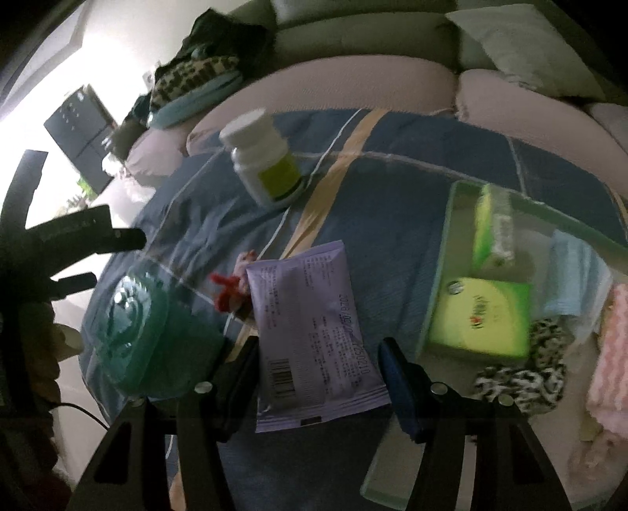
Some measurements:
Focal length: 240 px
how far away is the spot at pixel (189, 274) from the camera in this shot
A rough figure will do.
23 cm
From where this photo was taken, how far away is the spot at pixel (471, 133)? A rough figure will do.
23 cm
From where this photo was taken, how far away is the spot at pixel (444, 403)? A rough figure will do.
6 cm
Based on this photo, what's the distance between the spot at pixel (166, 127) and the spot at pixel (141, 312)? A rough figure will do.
98 cm
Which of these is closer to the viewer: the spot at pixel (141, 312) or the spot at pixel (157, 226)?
the spot at pixel (141, 312)
